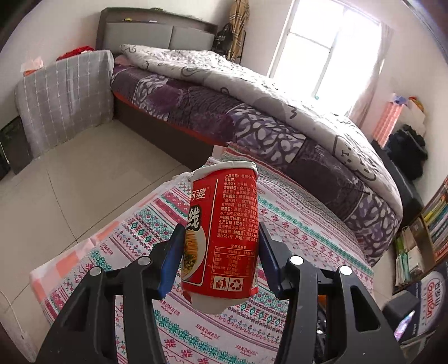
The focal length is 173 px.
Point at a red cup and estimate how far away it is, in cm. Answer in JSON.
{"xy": [224, 229], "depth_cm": 9.9}
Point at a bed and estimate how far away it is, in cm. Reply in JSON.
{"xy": [252, 112], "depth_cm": 57.7}
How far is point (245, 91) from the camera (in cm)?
60.0
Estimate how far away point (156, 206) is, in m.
0.316
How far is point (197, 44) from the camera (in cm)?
151.4
